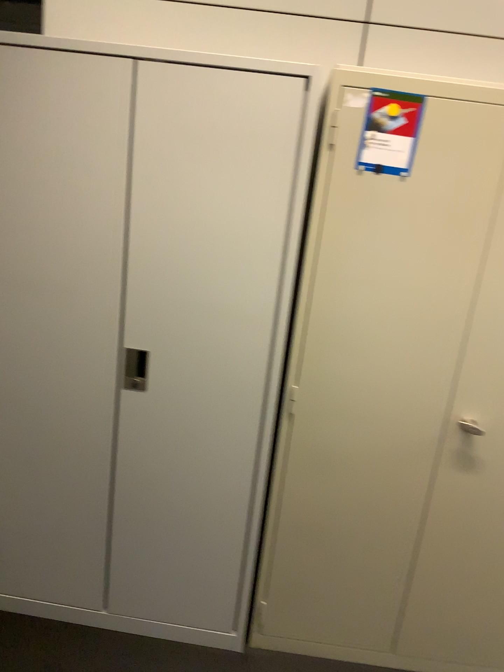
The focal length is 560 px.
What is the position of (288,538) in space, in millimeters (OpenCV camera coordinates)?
(124, 691, 1847)

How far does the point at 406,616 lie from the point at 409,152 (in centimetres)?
150

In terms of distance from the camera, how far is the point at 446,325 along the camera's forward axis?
1624 mm

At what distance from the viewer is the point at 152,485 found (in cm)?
182

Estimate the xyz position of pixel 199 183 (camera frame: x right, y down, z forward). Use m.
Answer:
(-0.14, -0.40, 1.56)

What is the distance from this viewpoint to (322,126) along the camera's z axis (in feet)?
4.89

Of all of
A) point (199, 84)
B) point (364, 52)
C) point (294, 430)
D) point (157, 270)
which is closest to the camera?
point (199, 84)

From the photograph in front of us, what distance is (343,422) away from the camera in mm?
1728

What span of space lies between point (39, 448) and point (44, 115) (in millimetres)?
1033

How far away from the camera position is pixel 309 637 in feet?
6.40

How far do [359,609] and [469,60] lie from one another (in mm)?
1892

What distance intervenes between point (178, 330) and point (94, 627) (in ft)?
3.76

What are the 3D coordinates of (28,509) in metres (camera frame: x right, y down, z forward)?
(-0.75, 0.61, 1.90)

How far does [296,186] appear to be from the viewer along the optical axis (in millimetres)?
1529

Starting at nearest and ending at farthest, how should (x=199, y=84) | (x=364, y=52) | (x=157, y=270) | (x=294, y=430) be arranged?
(x=199, y=84) < (x=157, y=270) < (x=294, y=430) < (x=364, y=52)

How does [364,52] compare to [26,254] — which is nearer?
[26,254]

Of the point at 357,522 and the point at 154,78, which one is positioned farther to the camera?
the point at 357,522

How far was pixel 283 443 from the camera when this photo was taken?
1754 mm

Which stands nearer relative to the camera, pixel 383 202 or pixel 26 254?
pixel 383 202

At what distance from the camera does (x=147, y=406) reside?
5.74 ft

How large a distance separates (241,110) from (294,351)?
0.70 meters

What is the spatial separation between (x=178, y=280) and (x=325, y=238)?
0.44 metres

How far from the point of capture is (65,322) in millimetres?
1714
